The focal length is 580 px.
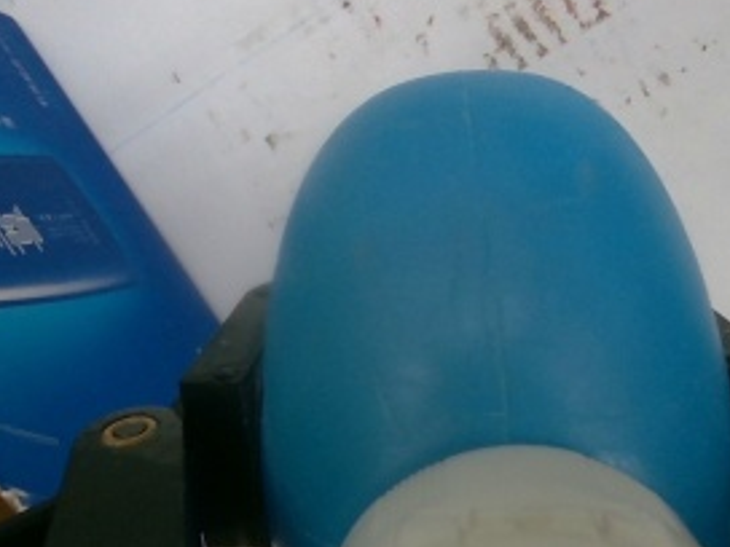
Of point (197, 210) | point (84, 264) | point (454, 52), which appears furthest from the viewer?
point (197, 210)

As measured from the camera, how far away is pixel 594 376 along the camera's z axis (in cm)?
6.6

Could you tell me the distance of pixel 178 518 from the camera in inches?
2.28

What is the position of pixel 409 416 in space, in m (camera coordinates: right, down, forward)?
(0.005, 0.016, 0.066)

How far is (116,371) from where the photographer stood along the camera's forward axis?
9.13 inches

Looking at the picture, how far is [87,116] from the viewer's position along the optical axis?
1.033 ft

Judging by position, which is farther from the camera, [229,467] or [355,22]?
[355,22]

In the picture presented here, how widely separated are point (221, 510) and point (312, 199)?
0.045 m

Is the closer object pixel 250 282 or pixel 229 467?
pixel 229 467

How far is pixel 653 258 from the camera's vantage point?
75mm

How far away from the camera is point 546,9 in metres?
0.273

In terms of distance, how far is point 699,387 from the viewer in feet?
0.229

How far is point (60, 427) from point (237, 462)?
14.3cm

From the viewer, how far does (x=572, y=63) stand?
0.903 ft

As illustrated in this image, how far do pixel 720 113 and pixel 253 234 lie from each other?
242 millimetres

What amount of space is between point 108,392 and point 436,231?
186 mm

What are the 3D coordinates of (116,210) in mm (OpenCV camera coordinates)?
(-121, -31, 293)

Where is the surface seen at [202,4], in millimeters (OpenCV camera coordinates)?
(-81, -135, 297)

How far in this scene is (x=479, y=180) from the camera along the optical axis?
7.8 centimetres

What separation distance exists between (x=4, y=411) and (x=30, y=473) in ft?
0.065

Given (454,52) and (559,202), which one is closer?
(559,202)

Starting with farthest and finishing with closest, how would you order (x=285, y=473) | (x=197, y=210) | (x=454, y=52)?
1. (x=197, y=210)
2. (x=454, y=52)
3. (x=285, y=473)
